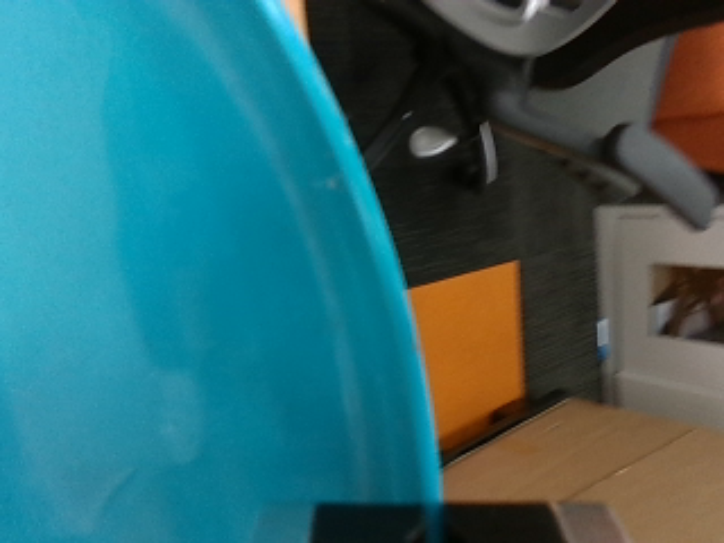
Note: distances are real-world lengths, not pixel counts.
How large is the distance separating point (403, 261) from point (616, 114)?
21.22 inches

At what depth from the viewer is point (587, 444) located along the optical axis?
1.429 m

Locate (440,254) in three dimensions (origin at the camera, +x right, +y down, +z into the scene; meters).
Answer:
(0.147, -0.035, 1.533)

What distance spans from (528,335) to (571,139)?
0.921m

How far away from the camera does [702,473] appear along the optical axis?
125.3 centimetres

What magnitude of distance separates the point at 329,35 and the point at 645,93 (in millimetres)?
569

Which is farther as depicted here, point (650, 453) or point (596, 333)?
point (596, 333)

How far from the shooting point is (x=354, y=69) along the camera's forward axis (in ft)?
4.364

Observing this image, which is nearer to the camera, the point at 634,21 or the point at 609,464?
the point at 634,21

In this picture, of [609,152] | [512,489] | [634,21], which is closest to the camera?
[634,21]

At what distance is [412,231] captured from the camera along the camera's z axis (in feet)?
4.852

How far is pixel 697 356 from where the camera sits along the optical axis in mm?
1743

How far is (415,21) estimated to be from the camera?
1.259m

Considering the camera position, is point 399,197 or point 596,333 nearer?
point 399,197

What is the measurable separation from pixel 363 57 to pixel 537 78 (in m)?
0.537

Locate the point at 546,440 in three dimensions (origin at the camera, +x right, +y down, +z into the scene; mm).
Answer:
(365, 360, 1471)

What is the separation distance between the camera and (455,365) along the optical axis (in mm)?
1600

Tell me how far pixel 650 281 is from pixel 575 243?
0.714ft

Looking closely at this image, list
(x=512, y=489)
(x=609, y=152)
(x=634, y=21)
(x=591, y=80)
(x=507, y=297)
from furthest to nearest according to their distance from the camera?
1. (x=507, y=297)
2. (x=512, y=489)
3. (x=591, y=80)
4. (x=609, y=152)
5. (x=634, y=21)

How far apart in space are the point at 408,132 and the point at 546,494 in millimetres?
752

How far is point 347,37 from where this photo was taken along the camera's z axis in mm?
1315

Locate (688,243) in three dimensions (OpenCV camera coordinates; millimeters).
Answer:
(776, -66, 1717)

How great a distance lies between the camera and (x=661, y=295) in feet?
6.121
